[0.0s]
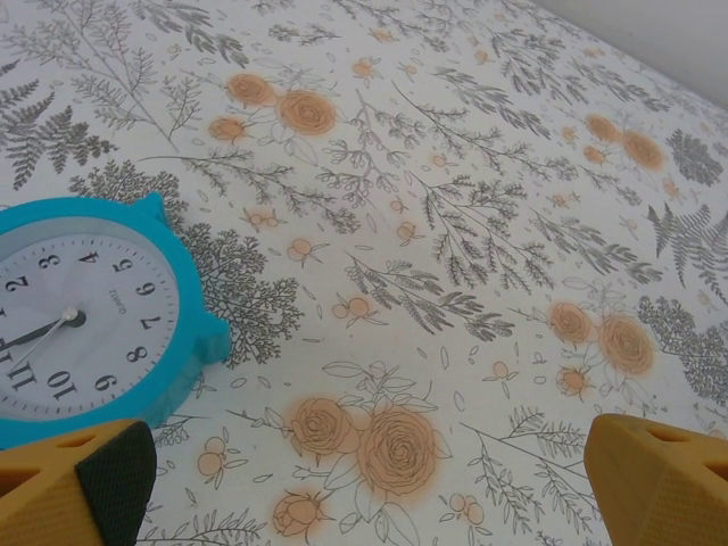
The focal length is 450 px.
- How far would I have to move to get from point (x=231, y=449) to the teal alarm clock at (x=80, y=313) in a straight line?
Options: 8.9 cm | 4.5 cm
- 8.9 cm
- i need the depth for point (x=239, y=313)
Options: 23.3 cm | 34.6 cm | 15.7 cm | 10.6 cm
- 23.3 cm
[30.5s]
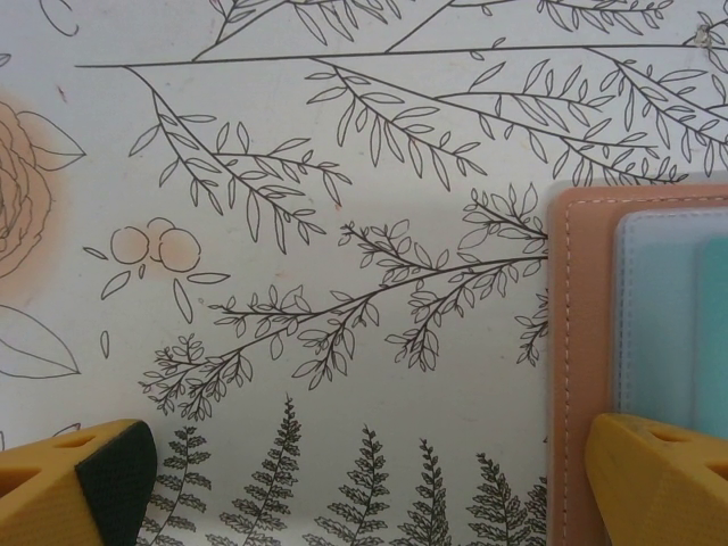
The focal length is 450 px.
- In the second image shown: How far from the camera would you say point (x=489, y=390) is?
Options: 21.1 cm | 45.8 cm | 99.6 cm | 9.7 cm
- 9.7 cm
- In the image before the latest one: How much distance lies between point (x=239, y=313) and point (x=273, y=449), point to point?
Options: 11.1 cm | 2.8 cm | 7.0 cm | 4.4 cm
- 7.0 cm
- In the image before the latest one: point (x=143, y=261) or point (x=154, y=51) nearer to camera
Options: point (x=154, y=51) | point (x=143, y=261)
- point (x=143, y=261)
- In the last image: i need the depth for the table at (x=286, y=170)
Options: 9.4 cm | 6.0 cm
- 9.4 cm
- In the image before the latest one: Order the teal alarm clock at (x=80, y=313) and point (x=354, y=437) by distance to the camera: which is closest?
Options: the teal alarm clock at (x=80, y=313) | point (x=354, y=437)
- the teal alarm clock at (x=80, y=313)
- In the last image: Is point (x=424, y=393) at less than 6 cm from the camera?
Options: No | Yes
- No
